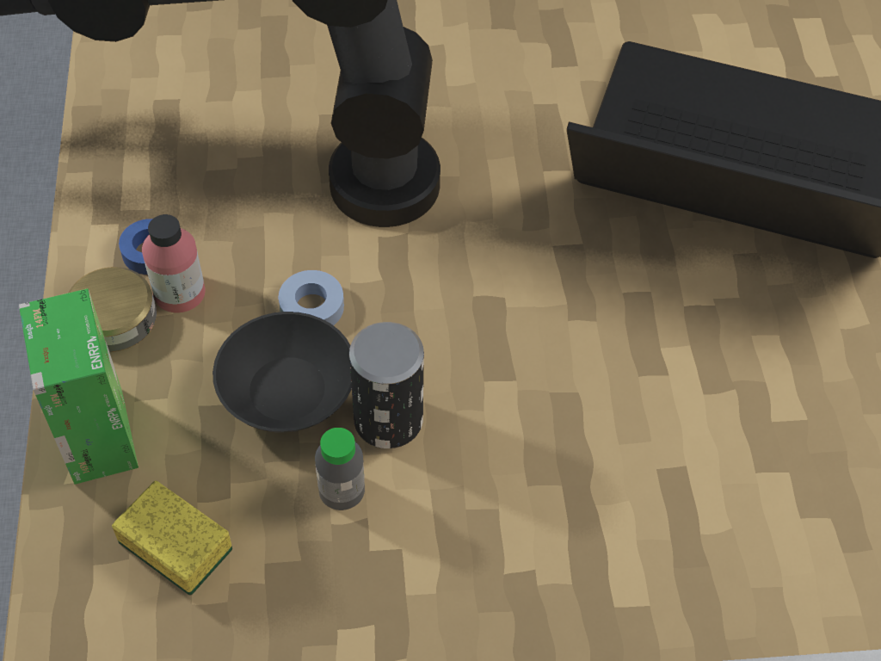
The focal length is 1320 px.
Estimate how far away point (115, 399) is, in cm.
114.5
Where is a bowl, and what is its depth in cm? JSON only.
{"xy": [283, 372], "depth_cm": 129.5}
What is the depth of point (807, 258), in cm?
139.3
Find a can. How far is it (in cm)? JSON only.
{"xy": [120, 305], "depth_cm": 129.9}
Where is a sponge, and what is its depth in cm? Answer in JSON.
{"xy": [172, 537], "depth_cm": 115.8}
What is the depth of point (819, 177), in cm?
144.1
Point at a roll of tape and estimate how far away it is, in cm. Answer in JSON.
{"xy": [313, 286], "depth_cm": 134.3}
